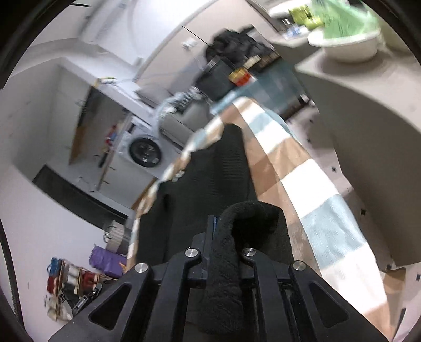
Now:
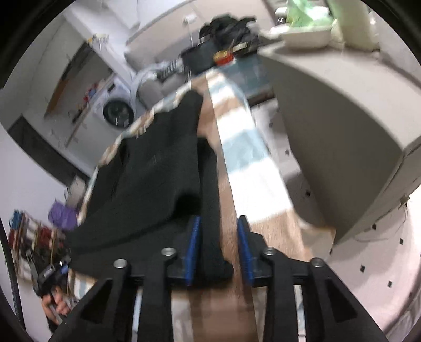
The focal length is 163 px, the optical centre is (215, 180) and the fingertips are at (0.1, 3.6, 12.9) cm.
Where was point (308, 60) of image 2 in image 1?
[365, 78]
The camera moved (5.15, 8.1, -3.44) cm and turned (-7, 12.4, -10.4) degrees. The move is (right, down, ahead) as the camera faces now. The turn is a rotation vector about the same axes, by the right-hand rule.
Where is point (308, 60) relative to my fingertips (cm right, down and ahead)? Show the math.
In image 1: (365, 78)
Lens distortion: too large to triangulate
Depth ≈ 16.6 cm
Right of the camera ≈ 14.1 cm
Down from the camera ≈ -18.3 cm
Offset = (right, down, depth) - fingertips = (14.1, -18.3, 16.6) - (0.1, 3.6, 12.9) = (14.0, -21.9, 3.7) cm
Would closing now pinch that exact spot? no
